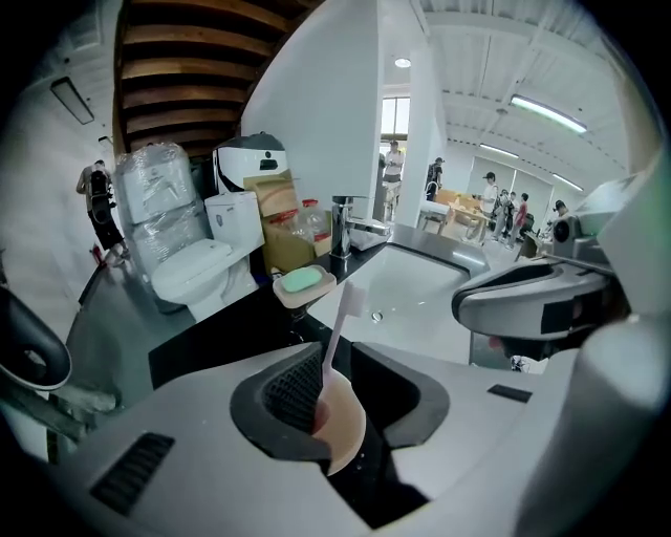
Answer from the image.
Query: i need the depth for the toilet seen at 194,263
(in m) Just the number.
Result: 0.613
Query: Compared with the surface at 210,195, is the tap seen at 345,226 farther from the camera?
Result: no
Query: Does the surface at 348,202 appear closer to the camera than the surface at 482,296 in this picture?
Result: no
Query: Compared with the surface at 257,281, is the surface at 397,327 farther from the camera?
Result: no
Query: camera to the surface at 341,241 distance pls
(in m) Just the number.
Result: 0.435
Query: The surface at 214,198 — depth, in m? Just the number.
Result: 0.772
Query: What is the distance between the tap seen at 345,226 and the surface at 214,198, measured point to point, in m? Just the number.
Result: 0.894
